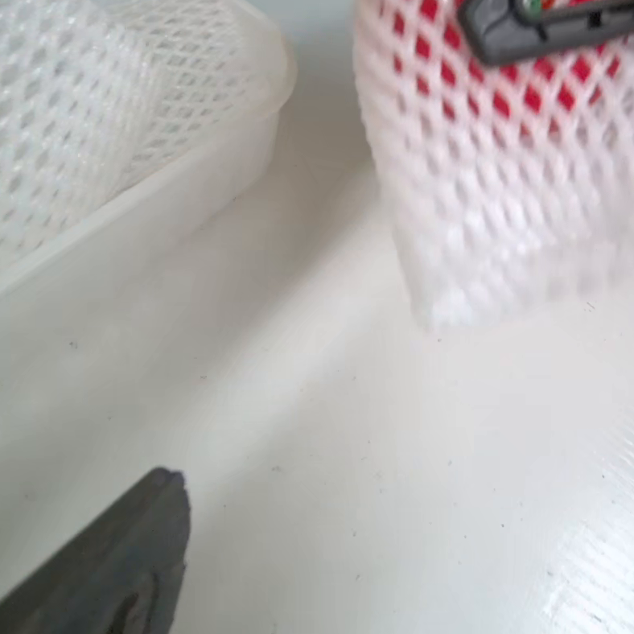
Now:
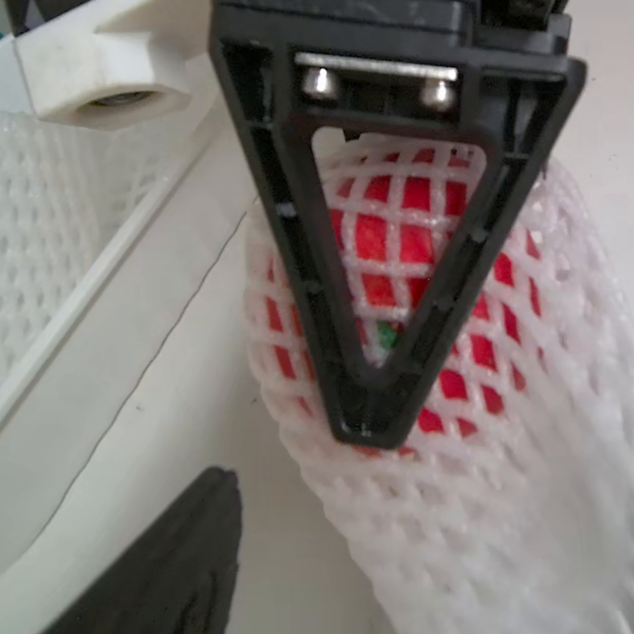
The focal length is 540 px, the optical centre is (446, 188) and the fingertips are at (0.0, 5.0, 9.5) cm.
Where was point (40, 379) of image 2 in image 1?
[31, 280]
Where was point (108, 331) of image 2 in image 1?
[97, 257]
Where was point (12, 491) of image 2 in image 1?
out of view
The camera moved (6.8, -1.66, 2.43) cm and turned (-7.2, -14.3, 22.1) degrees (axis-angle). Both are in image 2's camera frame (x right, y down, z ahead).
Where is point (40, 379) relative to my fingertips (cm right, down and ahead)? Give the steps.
Match in image 1: (31, 280)
Lens distortion: small
Corrected for the turn = (31, 280) rotated by (7.2, 14.3, -22.1) degrees = (259, 308)
Parallax in x = 259 - 40 = 219 px
Pixels from centre = 259 - 446 = -187 px
Depth = (focal length * move right - pixels from centre * move ahead) / parallax = (540 * 6.8 - (-187) * 2.43) / 219 = (3672 - (-454.41)) / 219 = 4126.41 / 219 = 18.8 cm
Right of the camera ≈ -14.1 cm
Down from the camera ≈ 6.2 cm
From the fingertips = (right, down, depth) - fingertips = (-14.1, 6.2, 18.8) - (0.0, 5.0, 9.5) = (-14.1, 1.2, 9.3) cm
Would the fingertips close on that exact spot? no
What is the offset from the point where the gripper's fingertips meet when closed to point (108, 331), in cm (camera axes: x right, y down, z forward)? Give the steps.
Match in image 1: (97, 257)
Lens distortion: small
Corrected for the turn = (97, 257) rotated by (7.2, 14.3, -22.1) degrees = (298, 273)
Parallax in x = 298 - 108 = 190 px
Pixels from centre = 298 - 446 = -148 px
Depth = (focal length * move right - pixels from centre * move ahead) / parallax = (540 * 6.8 - (-148) * 2.43) / 190 = (3672 - (-359.64)) / 190 = 4031.64 / 190 = 21.2 cm
Right of the camera ≈ -13.3 cm
Down from the camera ≈ 5.2 cm
From the fingertips = (right, down, depth) - fingertips = (-13.3, 5.2, 21.2) - (0.0, 5.0, 9.5) = (-13.3, 0.2, 11.7) cm
Would the fingertips close on that exact spot? no
